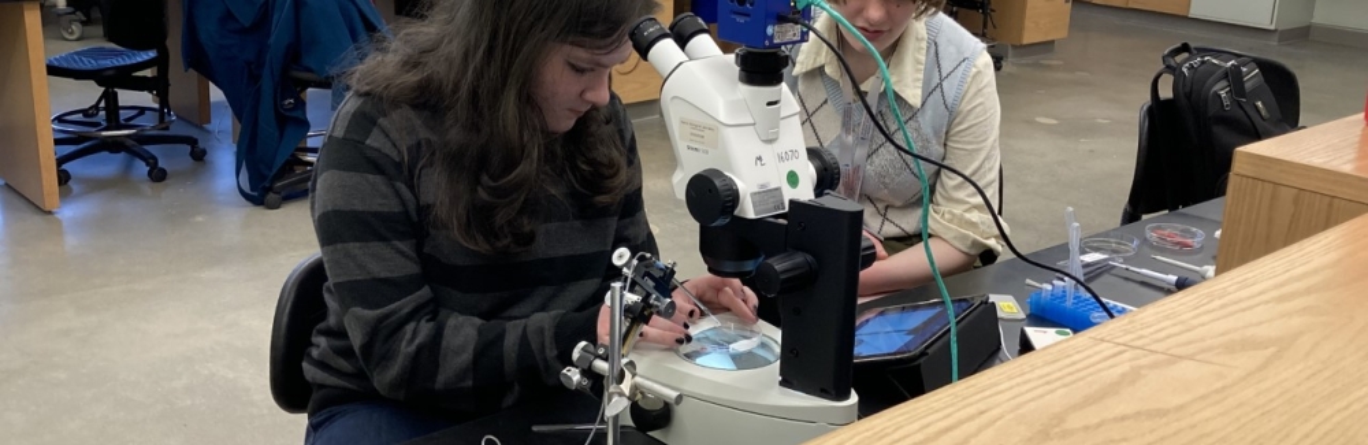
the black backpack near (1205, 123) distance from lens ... 3831 mm
